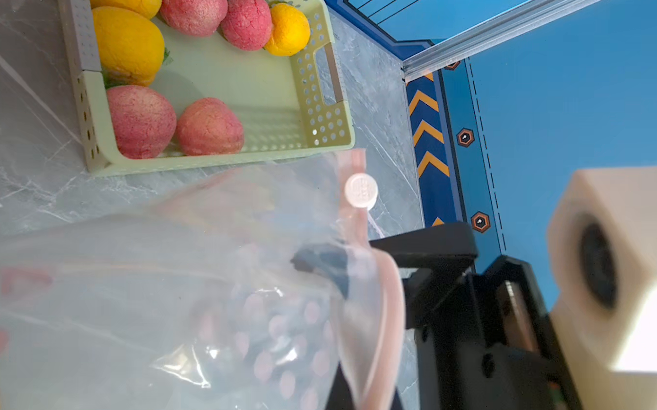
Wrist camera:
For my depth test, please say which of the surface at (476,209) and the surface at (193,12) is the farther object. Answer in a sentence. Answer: It would be the surface at (476,209).
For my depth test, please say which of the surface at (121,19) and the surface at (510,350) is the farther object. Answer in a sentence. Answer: It would be the surface at (121,19).
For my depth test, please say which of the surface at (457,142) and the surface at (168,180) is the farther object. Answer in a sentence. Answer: It would be the surface at (457,142).
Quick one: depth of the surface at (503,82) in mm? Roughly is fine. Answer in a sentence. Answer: It's about 704 mm away.
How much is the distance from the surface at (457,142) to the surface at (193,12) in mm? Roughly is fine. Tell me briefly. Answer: Approximately 649 mm.
